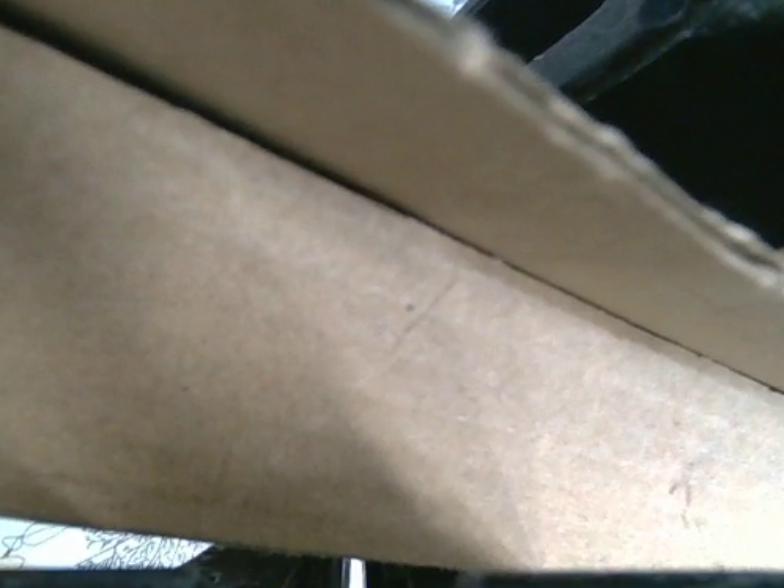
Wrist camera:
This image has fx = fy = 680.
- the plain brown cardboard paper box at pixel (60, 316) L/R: left
